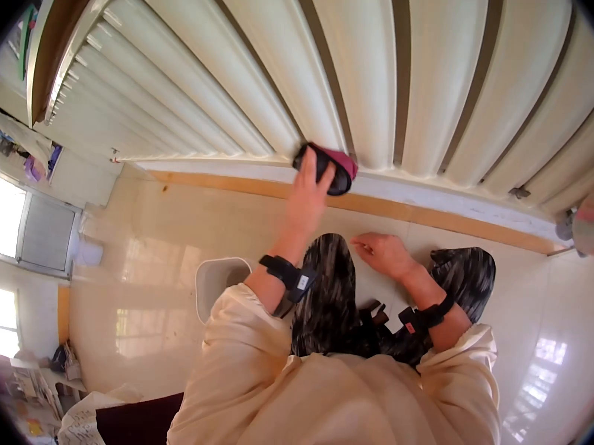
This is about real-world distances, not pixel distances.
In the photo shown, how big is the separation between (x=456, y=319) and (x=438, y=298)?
5.3 centimetres

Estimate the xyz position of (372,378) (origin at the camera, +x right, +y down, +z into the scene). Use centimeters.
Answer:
(11.7, 24.4, 28.1)

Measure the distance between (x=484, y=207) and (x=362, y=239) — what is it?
0.44 m

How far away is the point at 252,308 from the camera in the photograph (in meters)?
0.34

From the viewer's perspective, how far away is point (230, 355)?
0.898ft

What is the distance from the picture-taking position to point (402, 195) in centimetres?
64.8

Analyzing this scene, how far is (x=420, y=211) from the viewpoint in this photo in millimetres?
739

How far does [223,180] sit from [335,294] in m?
0.70

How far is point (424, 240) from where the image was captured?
81.1 centimetres

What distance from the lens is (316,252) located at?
23.65 inches

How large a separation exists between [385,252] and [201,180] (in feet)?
3.14

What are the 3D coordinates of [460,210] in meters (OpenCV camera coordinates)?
(0.496, -0.038, 0.563)

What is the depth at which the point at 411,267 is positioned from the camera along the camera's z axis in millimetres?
354

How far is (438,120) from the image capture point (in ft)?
0.77

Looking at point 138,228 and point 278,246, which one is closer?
point 278,246

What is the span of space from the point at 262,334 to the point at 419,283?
272 millimetres

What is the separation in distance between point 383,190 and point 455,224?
33.4cm

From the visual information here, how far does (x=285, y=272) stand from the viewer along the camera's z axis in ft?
1.29

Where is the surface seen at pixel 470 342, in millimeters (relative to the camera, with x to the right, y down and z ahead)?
(281, 196, 253)
